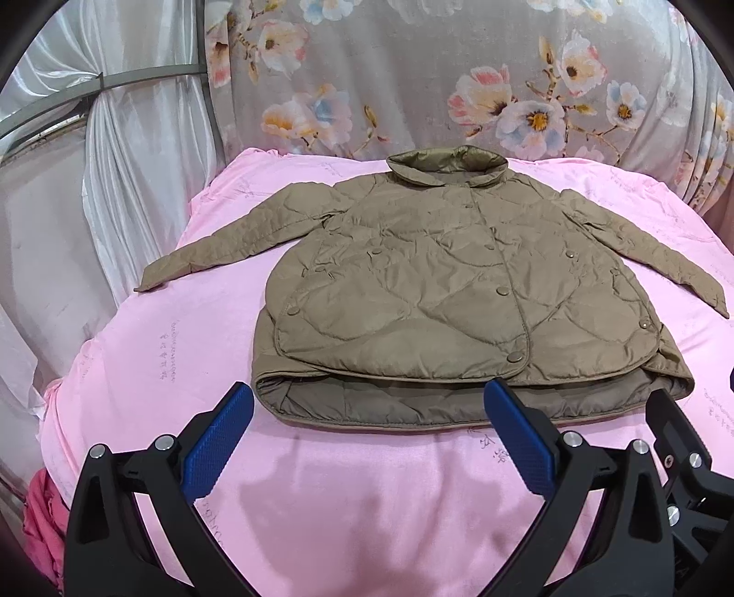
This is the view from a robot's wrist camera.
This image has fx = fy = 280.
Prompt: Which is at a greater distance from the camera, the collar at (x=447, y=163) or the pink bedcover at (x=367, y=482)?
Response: the collar

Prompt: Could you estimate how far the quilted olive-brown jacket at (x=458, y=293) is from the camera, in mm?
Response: 268 millimetres

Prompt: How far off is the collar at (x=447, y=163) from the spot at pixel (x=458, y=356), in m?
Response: 0.520 metres

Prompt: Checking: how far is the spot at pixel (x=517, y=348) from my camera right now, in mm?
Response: 203 millimetres

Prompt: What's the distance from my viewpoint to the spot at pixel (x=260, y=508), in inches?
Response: 6.2 inches

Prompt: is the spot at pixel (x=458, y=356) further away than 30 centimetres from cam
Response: no

